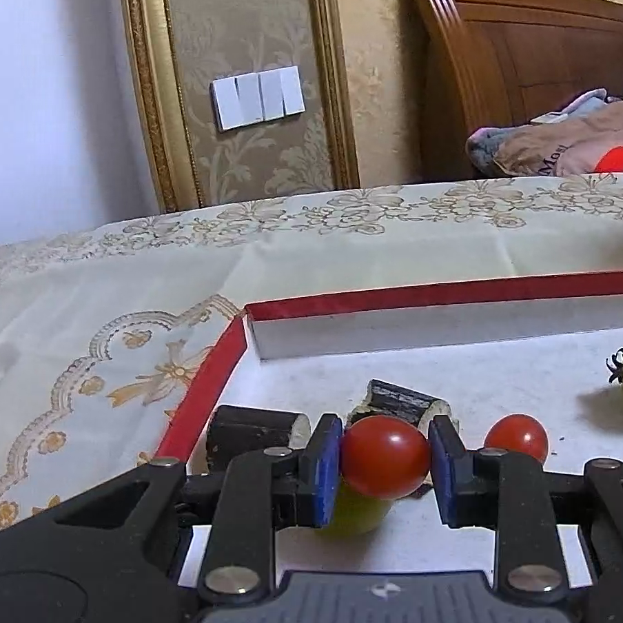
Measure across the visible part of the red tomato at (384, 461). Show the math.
Actual span ≈ 2.2 cm
Endpoints: (381, 498), (388, 416)
Apparent span = √((388 - 381)² + (498 - 416)²) = 82 px
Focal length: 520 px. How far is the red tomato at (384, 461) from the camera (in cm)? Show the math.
Distance = focal length · actual span / apparent span = 520 · 2.2 / 82 = 14.0 cm
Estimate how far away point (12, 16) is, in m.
0.58
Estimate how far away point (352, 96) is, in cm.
103.7
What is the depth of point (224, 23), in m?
0.76
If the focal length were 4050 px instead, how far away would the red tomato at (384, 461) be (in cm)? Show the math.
Distance = focal length · actual span / apparent span = 4050 · 2.2 / 82 = 108.7 cm
